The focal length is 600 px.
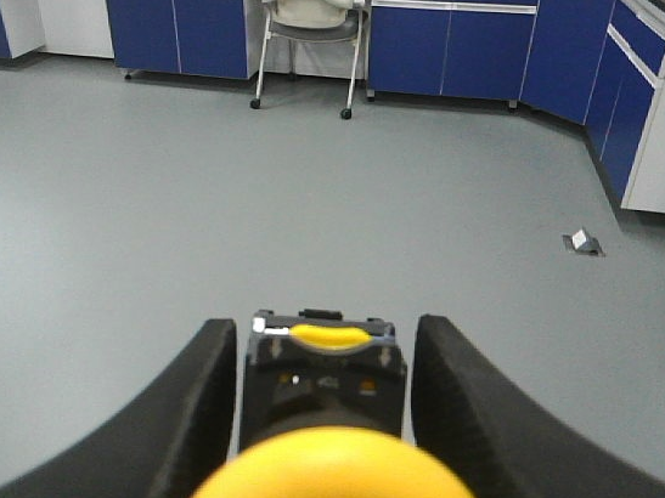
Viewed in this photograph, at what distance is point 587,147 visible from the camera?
106.44 inches

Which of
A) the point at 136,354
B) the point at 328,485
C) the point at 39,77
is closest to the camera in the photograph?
the point at 328,485

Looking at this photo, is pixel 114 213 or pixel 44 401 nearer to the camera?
pixel 44 401

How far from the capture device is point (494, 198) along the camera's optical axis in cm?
230.3

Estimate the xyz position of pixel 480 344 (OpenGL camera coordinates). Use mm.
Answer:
(385, -247, -1591)

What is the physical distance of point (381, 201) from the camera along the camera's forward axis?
2.27 metres

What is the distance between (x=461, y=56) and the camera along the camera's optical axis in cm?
301.1

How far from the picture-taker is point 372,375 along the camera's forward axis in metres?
0.09

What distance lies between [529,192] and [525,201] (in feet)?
0.25

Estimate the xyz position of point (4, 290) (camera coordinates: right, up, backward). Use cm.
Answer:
(-95.9, -12.2, -176.9)

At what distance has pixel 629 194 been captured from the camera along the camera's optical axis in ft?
6.98

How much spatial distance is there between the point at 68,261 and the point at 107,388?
1.983 ft

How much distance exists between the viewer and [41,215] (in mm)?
2134

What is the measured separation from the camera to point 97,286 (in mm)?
1789

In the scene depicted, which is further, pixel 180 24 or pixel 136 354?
pixel 180 24

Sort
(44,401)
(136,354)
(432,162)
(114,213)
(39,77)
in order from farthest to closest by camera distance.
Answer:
(39,77), (432,162), (114,213), (136,354), (44,401)

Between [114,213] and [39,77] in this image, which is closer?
[114,213]

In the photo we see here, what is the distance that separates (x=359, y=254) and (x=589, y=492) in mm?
1888

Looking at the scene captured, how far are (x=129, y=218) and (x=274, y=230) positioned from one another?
0.52 metres

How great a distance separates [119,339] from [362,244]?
0.81 meters

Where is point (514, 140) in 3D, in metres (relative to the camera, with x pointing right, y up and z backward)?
(0.846, 0.507, -2.786)

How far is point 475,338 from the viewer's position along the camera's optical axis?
1614 millimetres

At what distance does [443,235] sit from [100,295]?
1.11 m
